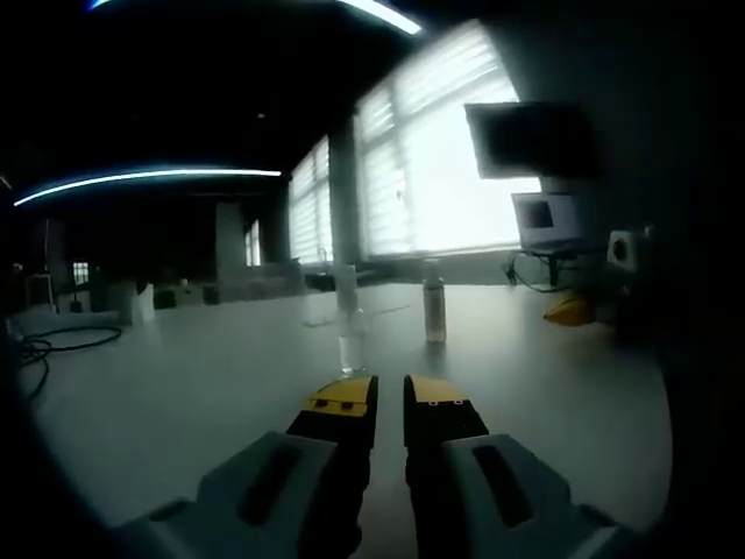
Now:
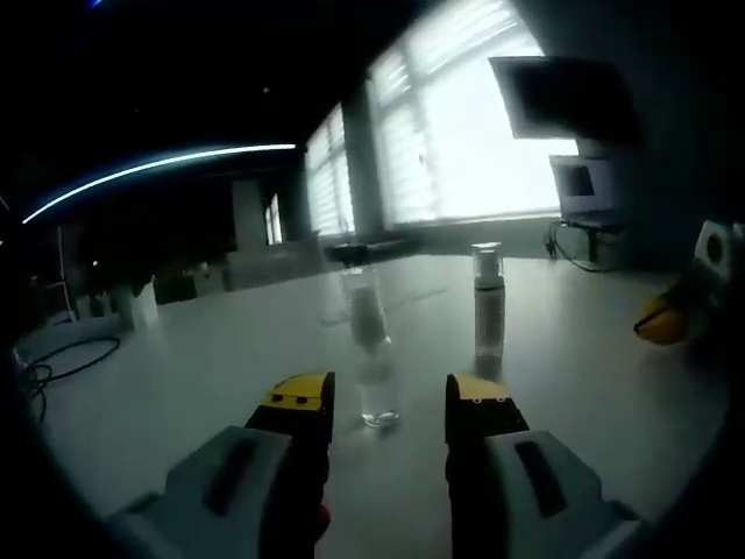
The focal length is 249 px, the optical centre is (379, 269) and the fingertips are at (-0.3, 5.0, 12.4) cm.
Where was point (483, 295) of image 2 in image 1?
[430, 293]
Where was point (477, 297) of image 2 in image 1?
[426, 295]
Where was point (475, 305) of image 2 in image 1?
[424, 303]
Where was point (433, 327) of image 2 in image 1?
[397, 334]
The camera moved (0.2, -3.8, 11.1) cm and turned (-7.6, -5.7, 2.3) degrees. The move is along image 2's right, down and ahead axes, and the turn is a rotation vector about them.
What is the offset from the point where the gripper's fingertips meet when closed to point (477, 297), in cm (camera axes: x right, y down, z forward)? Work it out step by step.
Match in image 1: (426, 295)
Lens distortion: small
Corrected for the turn = (426, 295) rotated by (7.6, 5.7, -2.3) degrees = (452, 260)
Parallax in y = 260 - 297 = -37 px
Pixels from centre = 260 - 269 = -9 px
Depth = (focal length * move down - pixels from centre * move ahead) / parallax = (249 * (-3.8) - (-9) * 11.1) / (-37) = (-946.2 - (-99.9)) / (-37) = -846.3 / (-37) = 22.9 cm
Right of the camera ≈ 9.6 cm
Down from the camera ≈ 2.8 cm
From the fingertips = (right, down, depth) - fingertips = (9.6, 2.8, 22.9) - (-0.3, 5.0, 12.4) = (9.9, -2.2, 10.5) cm
Would the fingertips close on that exact spot? no
